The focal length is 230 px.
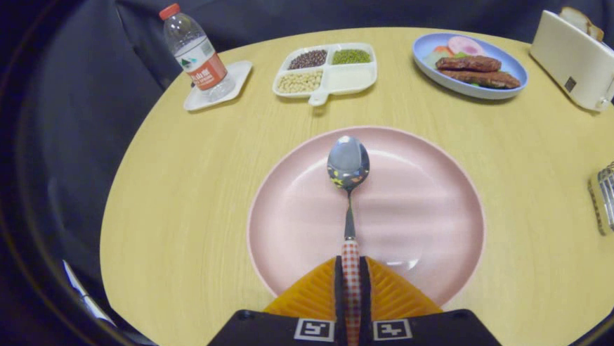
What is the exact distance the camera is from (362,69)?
0.31m

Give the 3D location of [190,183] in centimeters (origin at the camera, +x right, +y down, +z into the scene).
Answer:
(-16.6, 1.9, 28.9)

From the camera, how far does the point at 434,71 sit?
0.25 m

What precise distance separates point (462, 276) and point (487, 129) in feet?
0.68

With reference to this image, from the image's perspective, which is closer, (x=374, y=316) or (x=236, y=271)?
(x=374, y=316)

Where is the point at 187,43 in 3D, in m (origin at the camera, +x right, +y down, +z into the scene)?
(-0.210, -0.227, 0.264)

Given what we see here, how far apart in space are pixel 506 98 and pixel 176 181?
0.52 meters

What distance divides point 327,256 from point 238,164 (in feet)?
0.56

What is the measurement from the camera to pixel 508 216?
0.496ft

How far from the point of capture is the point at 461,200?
17.1 centimetres

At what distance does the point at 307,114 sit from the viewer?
0.29 m

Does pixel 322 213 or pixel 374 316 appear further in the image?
pixel 322 213

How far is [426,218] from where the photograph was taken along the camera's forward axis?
0.18 metres

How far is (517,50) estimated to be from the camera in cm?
27.3

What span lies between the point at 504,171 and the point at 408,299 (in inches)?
7.99

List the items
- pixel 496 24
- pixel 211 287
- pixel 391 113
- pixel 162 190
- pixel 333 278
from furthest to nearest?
pixel 496 24 → pixel 162 190 → pixel 391 113 → pixel 211 287 → pixel 333 278

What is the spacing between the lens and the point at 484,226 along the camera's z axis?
142 mm
